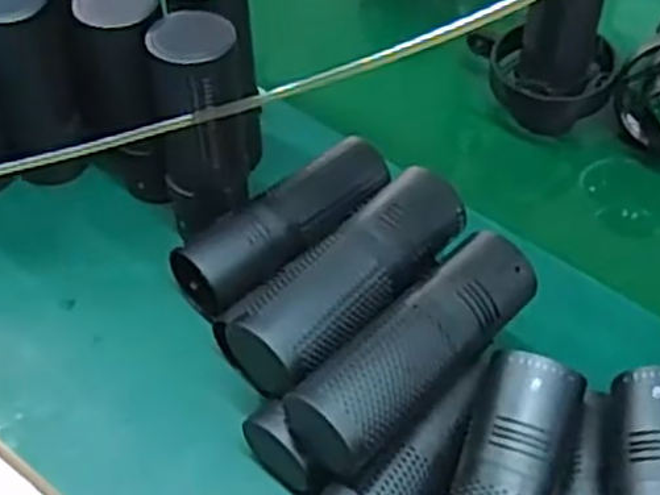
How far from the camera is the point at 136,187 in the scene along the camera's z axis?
65.6 cm

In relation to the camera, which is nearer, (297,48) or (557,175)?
(557,175)

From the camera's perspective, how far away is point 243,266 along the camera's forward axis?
1.871 ft

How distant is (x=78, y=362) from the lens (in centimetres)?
57.8

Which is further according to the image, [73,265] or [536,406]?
[73,265]

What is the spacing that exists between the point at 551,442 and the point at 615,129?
346mm

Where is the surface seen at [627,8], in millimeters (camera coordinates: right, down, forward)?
(585, -470, 1732)

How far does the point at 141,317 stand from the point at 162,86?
159 millimetres

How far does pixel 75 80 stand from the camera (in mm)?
612

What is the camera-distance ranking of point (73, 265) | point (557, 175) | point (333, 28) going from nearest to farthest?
1. point (73, 265)
2. point (557, 175)
3. point (333, 28)

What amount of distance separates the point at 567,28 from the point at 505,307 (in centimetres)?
26.1

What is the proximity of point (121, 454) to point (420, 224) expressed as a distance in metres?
0.23

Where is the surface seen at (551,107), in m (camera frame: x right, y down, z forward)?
(0.180, -0.114, 0.717)

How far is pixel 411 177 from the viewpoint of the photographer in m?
0.55

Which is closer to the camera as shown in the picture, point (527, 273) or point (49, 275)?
point (527, 273)

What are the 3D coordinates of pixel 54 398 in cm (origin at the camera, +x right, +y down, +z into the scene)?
(-17.6, 9.7, 56.2)

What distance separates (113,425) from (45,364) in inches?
2.61

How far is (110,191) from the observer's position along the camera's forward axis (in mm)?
661

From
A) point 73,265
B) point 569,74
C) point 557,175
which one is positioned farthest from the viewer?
point 557,175

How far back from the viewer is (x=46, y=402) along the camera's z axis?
0.56 metres

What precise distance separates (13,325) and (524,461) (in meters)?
0.35

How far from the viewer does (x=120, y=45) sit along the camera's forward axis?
1.794 ft

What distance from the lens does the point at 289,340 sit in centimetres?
48.1
